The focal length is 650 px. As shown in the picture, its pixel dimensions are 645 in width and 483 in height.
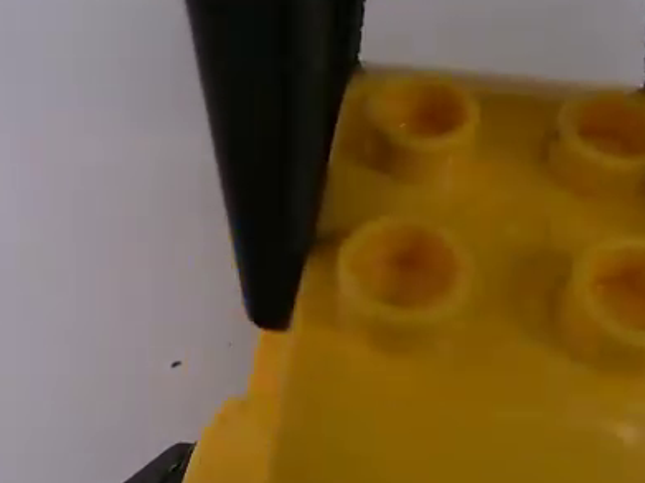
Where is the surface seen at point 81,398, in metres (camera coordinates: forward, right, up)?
(0.118, -0.042, -0.028)

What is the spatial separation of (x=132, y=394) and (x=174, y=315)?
16 mm

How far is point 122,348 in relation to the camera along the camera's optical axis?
12.2 cm

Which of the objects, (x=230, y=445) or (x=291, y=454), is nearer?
(x=291, y=454)

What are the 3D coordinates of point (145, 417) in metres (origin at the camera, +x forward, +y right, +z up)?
(0.115, -0.030, -0.030)

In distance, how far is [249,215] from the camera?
0.052 metres

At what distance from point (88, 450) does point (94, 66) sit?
93mm

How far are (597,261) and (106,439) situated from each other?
0.095 metres

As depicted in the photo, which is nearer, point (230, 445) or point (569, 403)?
point (569, 403)

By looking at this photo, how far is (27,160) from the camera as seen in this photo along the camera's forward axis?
0.149 meters

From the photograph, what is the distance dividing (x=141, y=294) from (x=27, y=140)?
0.051 metres

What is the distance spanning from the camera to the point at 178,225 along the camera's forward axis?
13.5cm

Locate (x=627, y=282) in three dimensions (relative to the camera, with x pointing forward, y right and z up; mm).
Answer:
(46, 23, -3)

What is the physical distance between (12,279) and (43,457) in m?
0.037

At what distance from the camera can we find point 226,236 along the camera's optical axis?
0.133m

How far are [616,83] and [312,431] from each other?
0.131 m

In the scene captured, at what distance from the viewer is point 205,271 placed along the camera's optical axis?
12.9 cm

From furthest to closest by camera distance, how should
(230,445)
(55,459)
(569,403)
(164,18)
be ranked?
(164,18) > (55,459) > (230,445) > (569,403)

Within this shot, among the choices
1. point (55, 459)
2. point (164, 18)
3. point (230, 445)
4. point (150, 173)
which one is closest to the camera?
point (230, 445)

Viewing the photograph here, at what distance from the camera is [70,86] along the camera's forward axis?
0.524ft

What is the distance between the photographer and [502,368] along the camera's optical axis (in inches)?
1.77

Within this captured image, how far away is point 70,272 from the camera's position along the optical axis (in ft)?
0.433

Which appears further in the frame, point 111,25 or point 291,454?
point 111,25
